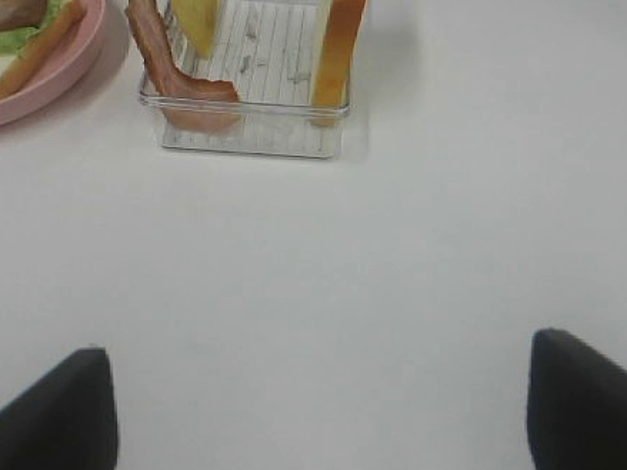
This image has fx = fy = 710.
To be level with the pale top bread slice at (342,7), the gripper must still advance 13.2 inches.
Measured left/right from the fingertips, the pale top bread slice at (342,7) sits 1.0 inches right.
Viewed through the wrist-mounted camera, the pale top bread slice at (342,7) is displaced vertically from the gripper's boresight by 1.1 inches up.
